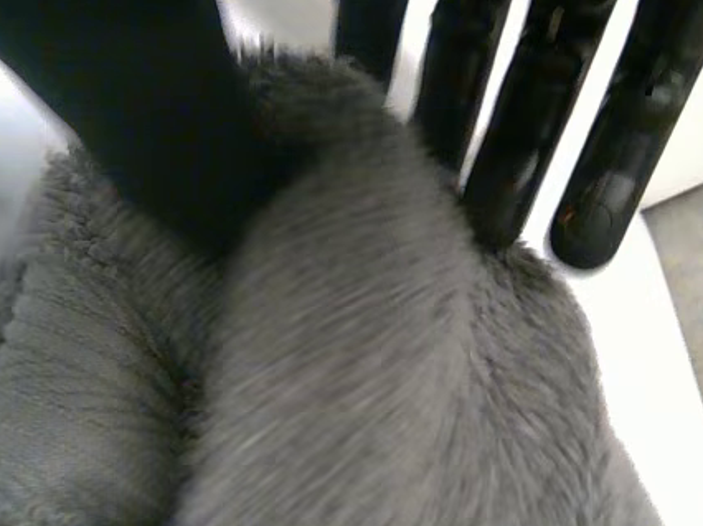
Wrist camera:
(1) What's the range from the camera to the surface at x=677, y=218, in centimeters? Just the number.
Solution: 82.1
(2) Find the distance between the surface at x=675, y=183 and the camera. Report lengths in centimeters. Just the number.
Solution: 81.2
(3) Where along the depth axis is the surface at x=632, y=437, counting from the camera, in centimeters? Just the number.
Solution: 46.4
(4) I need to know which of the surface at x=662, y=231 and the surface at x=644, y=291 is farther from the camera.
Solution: surface at x=662, y=231
